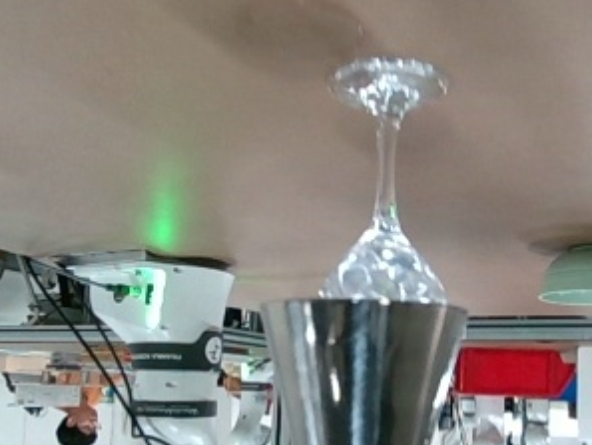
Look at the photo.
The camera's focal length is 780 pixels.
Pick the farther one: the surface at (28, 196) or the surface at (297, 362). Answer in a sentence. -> Depth comparison of the surface at (28, 196) and the surface at (297, 362): the farther is the surface at (28, 196).
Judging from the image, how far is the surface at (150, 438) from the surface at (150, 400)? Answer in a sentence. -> Measured in 3D, the distance from the surface at (150, 438) to the surface at (150, 400) is 4.9 centimeters.
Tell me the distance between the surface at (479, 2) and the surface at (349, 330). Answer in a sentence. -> The real-world distance between the surface at (479, 2) and the surface at (349, 330) is approximately 26.1 centimeters.
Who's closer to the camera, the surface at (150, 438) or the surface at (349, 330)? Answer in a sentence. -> Depth-wise, of the surface at (150, 438) and the surface at (349, 330), the nearer is the surface at (349, 330).
